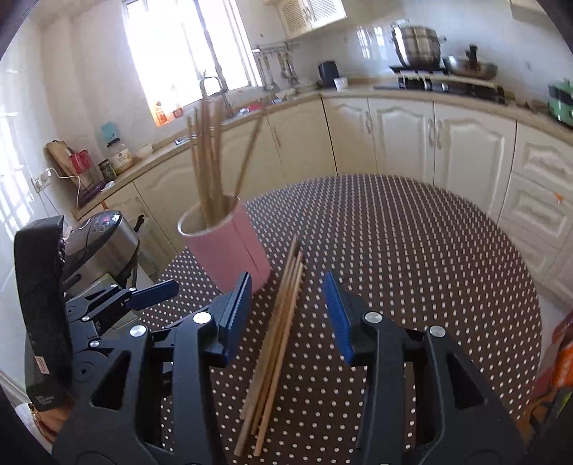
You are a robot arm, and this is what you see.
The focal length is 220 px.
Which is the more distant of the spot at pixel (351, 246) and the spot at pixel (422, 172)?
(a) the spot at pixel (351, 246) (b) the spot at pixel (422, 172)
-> b
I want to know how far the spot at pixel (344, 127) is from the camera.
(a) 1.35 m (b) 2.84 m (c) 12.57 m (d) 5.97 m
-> a
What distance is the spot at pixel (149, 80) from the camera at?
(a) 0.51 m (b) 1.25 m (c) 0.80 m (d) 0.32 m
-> b
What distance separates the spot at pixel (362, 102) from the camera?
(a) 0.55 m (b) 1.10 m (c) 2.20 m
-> b
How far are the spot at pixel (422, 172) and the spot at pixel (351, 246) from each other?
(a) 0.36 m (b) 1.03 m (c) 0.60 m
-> b
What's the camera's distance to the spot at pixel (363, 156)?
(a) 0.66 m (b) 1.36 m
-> b
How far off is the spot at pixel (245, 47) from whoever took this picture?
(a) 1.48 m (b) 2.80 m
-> a
